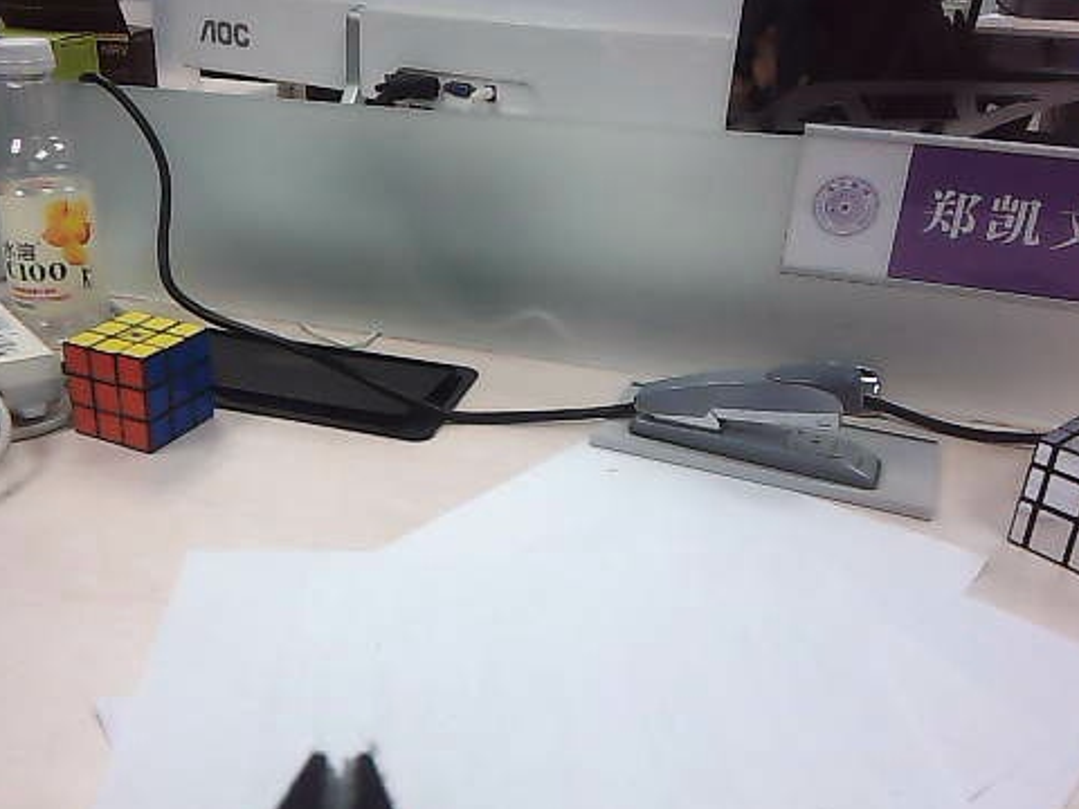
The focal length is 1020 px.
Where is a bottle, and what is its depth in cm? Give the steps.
Location: (43, 192)
Endpoints: (25, 40), (60, 339)
Size in pixels = √((60 − 25)² + (339 − 40)²) = 301 px
Actual size ≈ 19.6 cm
Depth = focal length × actual size / size in pixels = 1020 × 19.6 / 301 = 66.4 cm
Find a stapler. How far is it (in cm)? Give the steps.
Location: (772, 419)
Endpoints: (752, 461), (773, 369)
Size in pixels = √((773 − 752)² + (461 − 369)²) = 94 px
Actual size ≈ 5.2 cm
Depth = focal length × actual size / size in pixels = 1020 × 5.2 / 94 = 56.4 cm
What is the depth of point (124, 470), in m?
0.560
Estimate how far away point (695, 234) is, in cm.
65.0
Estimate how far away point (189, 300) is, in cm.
73.8
